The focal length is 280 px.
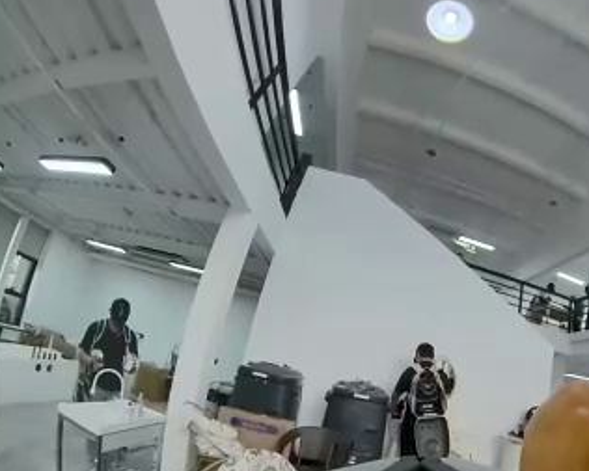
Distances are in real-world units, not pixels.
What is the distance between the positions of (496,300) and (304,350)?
2462mm

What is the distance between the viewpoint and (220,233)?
2.682 meters

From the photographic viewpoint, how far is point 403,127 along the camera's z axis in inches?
222.13

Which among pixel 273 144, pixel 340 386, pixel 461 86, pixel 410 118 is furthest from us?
pixel 410 118

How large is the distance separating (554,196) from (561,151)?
1.260 meters

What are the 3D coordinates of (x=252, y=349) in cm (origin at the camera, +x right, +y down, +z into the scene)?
(-50.5, 118.5, 302.4)

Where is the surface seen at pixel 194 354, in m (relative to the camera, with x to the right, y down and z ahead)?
(-0.850, 0.895, 2.251)

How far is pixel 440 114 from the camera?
16.563ft

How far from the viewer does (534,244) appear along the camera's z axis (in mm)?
5895

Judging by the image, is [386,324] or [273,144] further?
[273,144]

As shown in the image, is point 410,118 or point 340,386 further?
point 410,118

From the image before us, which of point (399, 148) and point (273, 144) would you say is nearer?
point (273, 144)

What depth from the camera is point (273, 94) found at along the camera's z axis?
2852 mm

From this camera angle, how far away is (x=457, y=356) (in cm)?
260.1

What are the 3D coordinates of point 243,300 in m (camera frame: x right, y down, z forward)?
(-1.094, 1.300, 6.065)

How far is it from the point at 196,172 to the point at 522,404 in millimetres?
4437

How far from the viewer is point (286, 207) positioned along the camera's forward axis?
387.2 cm

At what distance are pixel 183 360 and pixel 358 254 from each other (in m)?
2.135

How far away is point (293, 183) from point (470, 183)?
4.373 metres

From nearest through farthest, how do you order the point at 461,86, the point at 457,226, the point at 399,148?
the point at 461,86 → the point at 399,148 → the point at 457,226

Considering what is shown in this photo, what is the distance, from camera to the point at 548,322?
13.111ft

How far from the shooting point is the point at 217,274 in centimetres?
252.2

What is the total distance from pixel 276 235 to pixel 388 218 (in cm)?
136.9
